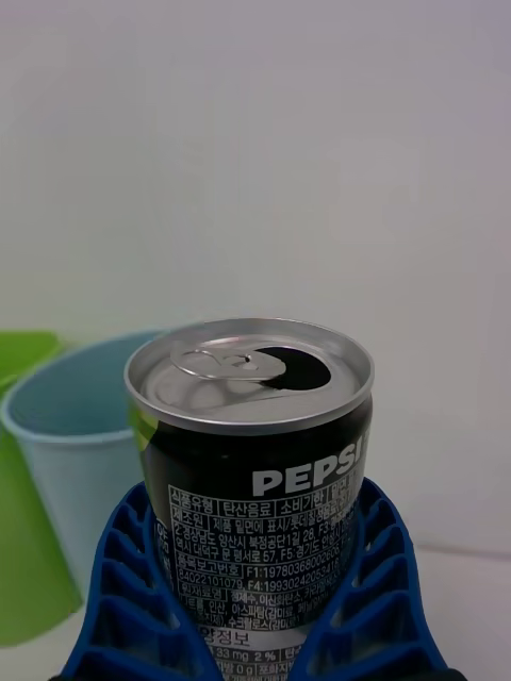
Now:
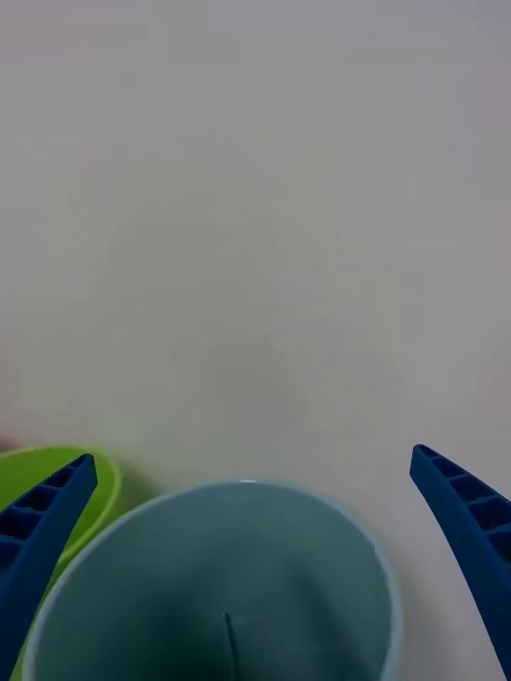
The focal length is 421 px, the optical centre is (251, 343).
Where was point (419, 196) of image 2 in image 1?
[271, 98]
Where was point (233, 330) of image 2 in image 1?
[147, 216]
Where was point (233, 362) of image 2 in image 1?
[149, 242]
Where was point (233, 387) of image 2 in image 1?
[150, 264]
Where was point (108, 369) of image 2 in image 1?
[46, 265]
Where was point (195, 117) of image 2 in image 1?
[106, 42]
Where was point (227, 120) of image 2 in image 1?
[131, 44]
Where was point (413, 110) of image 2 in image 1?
[262, 34]
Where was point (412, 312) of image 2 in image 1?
[273, 186]
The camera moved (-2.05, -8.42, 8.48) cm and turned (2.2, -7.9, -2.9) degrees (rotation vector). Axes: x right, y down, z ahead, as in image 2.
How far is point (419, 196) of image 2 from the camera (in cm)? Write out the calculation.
In image 1: (271, 98)
Lens distortion: small
Without the rotation = (271, 98) rotated by (-2.2, 7.9, 2.9) degrees = (341, 118)
Shift in x = 341 − 419 = -78 px
Pixels from centre = 341 − 251 = 90 px
Depth = (focal length × move right − pixels from centre × move ahead) / shift = (421 × (-2.05) − 90 × 8.48) / (-78) = (-863.05 − 763.2) / (-78) = -1626.25 / (-78) = 20.8 cm
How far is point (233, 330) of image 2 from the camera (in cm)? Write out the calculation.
In image 1: (147, 216)
Lens distortion: small
Without the rotation = (147, 216) rotated by (-2.2, 7.9, 2.9) degrees = (214, 233)
Shift in y = 233 − 330 = -97 px
Pixels from centre = 233 − 343 = -110 px
Depth = (focal length × move down − pixels from centre × move ahead) / shift = (421 × (-8.42) − (-110) × 8.48) / (-97) = (-3544.82 − (-932.8)) / (-97) = -2612.02 / (-97) = 26.9 cm
